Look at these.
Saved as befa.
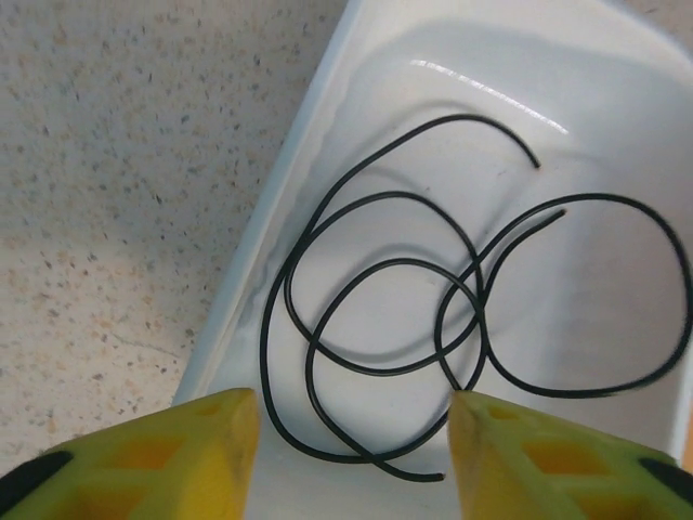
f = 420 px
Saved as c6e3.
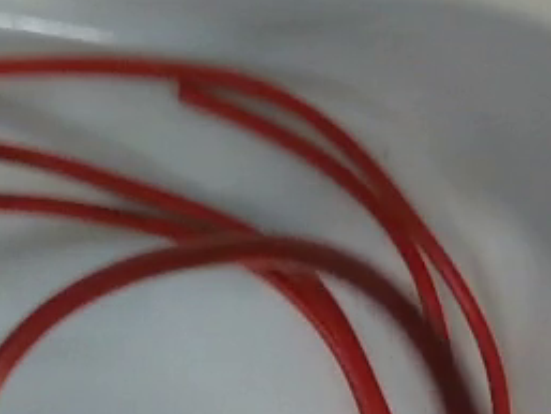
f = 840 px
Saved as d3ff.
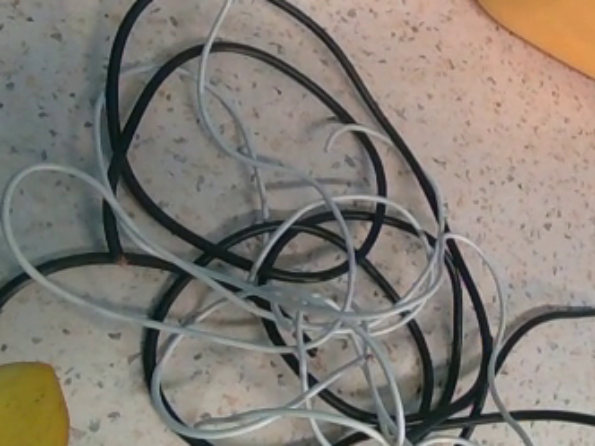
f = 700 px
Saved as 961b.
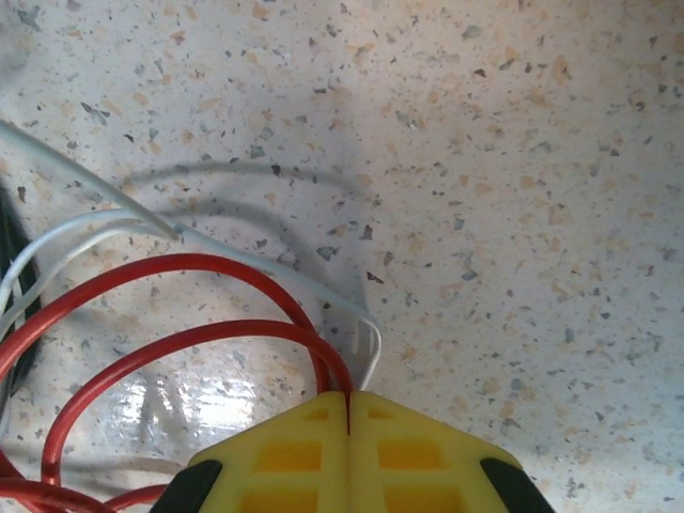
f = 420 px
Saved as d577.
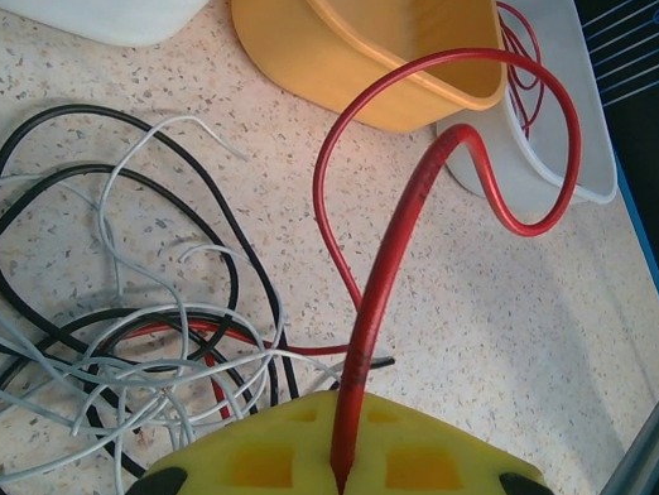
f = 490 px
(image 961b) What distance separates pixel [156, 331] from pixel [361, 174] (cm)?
6.0cm
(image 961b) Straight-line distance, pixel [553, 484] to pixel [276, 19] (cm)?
12.2cm
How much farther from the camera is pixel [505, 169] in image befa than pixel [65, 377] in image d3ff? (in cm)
3.0cm
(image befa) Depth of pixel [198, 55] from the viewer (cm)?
20.0cm
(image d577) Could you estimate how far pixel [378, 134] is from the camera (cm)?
30.5cm
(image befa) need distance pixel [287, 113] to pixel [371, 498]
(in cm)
17.9cm
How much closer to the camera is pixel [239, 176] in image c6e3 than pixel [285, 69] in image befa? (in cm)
6.2cm
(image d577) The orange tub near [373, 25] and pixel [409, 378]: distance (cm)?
22.7cm
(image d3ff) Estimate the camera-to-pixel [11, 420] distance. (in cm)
9.1cm
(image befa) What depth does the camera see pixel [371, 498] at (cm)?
17.8cm
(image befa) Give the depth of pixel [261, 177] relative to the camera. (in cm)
19.7cm
